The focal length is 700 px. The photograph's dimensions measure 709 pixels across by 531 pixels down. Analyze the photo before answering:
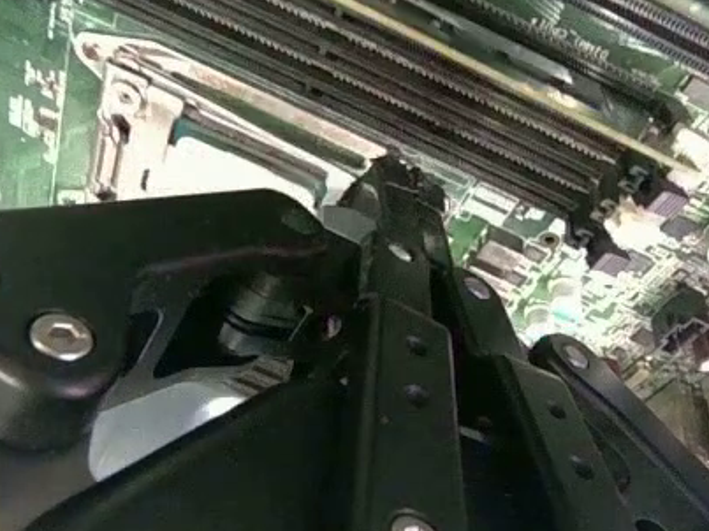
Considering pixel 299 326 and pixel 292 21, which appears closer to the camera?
pixel 299 326

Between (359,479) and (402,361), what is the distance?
22 millimetres

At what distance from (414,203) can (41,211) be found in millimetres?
79

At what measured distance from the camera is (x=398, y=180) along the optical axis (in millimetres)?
149

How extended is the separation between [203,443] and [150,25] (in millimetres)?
121

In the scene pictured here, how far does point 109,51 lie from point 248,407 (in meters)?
0.124

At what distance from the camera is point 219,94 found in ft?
0.566

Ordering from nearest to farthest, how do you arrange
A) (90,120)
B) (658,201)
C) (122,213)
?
1. (122,213)
2. (658,201)
3. (90,120)

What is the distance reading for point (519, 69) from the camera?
144 mm

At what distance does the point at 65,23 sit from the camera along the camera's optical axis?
169 mm

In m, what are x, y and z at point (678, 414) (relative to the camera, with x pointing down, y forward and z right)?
(0.042, 0.200, 0.092)

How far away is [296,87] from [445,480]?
115 millimetres

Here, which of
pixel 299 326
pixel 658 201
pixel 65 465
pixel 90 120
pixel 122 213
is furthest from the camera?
pixel 90 120

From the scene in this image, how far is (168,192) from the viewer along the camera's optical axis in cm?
19.0

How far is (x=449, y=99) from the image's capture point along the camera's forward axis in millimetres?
157

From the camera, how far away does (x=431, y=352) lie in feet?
0.301

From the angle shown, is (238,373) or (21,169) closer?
(238,373)

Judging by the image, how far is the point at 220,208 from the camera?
104 mm

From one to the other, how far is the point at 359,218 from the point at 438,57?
44 mm

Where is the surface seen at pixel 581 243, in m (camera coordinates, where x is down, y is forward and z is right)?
(-0.005, 0.163, 0.053)

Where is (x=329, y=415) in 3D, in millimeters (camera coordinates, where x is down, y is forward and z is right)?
(18, 83, -3)

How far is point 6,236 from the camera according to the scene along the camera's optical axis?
77mm

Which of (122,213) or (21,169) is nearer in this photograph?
(122,213)
